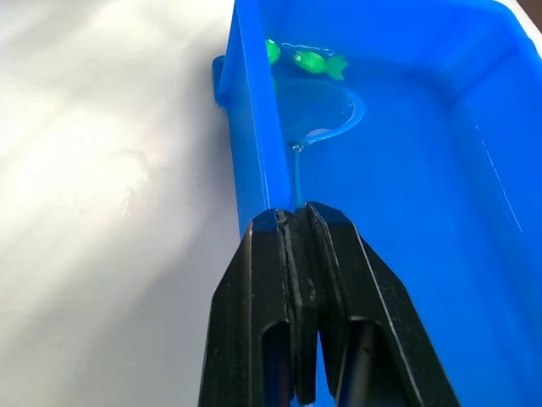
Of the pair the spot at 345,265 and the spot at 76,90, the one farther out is the spot at 76,90.
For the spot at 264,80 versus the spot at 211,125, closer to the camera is the spot at 264,80.
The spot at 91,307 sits 159 mm from the camera.
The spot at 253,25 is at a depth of 148 mm.
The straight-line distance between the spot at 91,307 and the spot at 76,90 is 141 mm.
